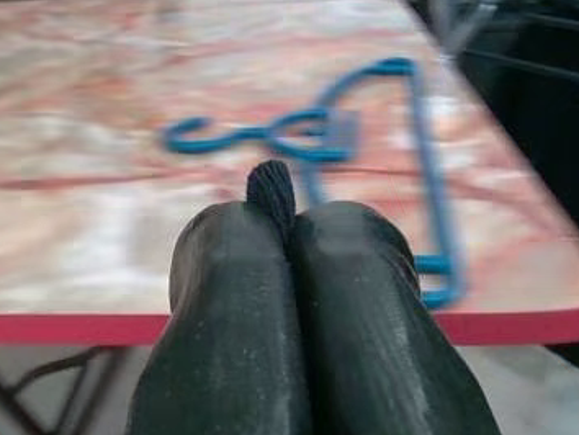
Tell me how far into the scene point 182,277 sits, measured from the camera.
0.08 metres

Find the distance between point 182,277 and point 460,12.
0.76 metres

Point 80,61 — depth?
0.70 metres

